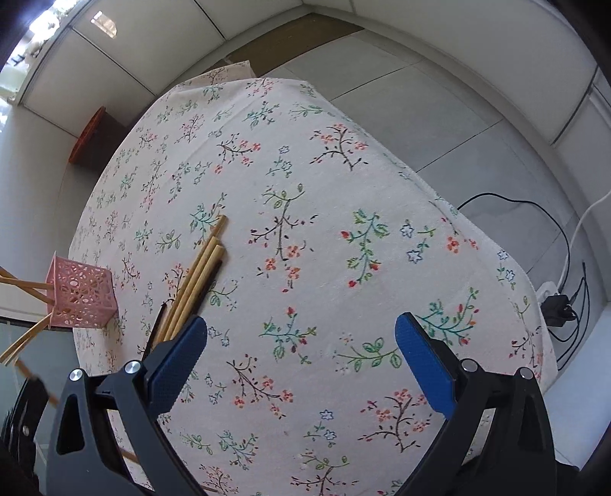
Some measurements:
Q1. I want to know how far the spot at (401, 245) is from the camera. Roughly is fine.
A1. About 15 cm from the camera.

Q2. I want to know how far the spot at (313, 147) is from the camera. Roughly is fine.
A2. About 19 cm from the camera.

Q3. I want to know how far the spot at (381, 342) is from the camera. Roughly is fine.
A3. About 14 cm from the camera.

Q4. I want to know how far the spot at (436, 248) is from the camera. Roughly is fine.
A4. About 14 cm from the camera.

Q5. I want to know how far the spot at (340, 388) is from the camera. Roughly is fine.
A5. About 14 cm from the camera.

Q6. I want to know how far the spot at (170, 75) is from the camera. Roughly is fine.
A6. About 70 cm from the camera.

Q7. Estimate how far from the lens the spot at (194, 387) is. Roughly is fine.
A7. I'd estimate 18 cm.

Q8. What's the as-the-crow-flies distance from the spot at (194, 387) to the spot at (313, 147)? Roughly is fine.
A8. About 24 cm, straight-line.

